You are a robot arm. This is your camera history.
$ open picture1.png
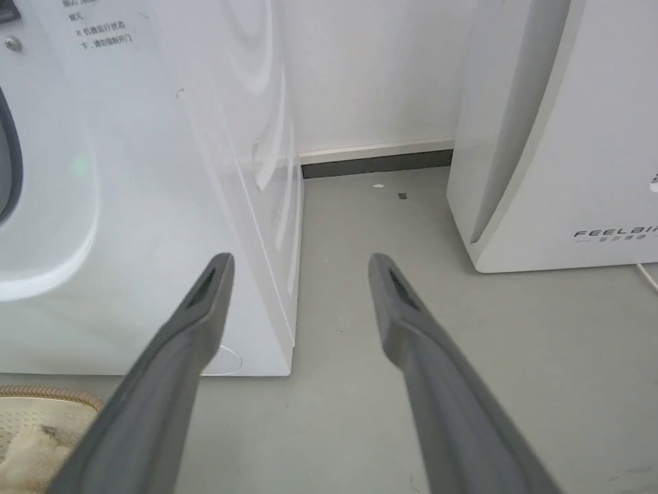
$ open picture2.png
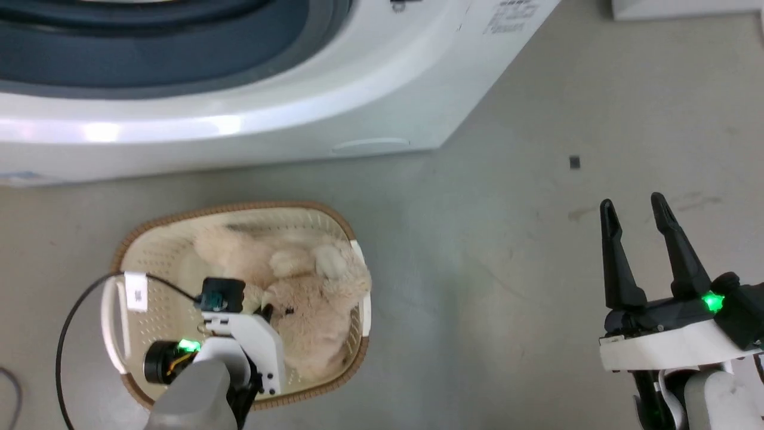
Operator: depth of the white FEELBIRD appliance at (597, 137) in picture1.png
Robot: 391 millimeters
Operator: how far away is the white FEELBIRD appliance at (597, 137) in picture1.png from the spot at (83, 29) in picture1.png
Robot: 481 millimeters
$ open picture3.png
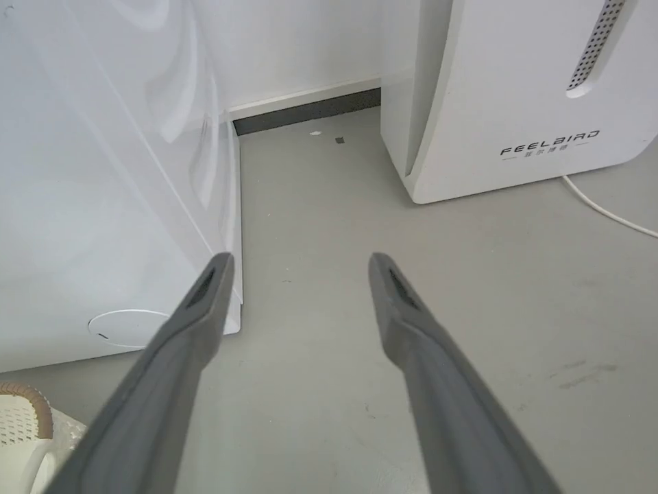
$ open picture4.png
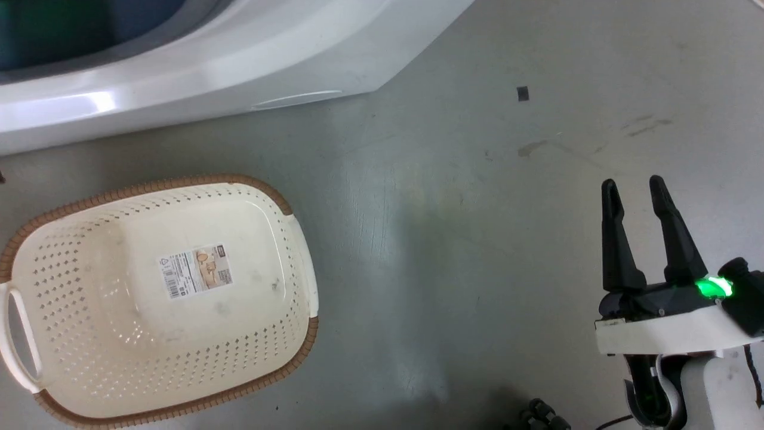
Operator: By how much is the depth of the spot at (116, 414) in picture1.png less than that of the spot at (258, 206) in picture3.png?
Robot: 581 millimeters
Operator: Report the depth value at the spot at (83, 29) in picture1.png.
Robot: 157 millimeters
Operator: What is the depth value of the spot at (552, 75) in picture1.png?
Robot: 360 millimeters
